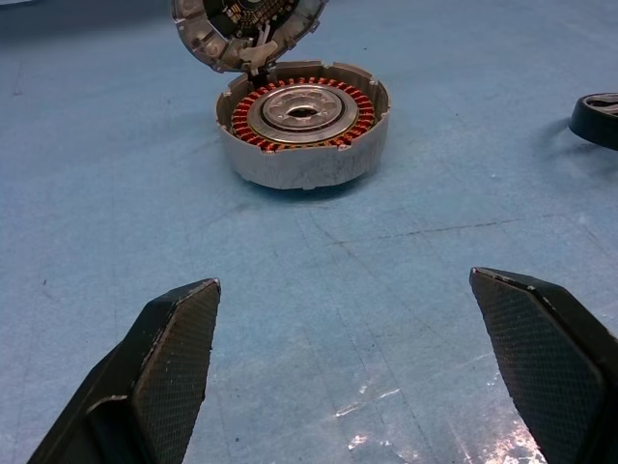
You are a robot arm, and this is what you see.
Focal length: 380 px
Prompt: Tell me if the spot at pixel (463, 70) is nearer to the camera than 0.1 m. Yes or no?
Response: no

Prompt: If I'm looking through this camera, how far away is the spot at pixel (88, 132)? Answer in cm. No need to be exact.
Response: around 27 cm

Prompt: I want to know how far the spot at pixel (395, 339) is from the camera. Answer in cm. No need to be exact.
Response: around 16 cm

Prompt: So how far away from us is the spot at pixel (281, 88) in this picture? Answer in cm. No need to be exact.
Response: around 24 cm

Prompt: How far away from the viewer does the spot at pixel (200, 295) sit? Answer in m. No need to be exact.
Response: around 0.09 m

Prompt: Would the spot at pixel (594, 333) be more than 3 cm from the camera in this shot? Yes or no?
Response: yes

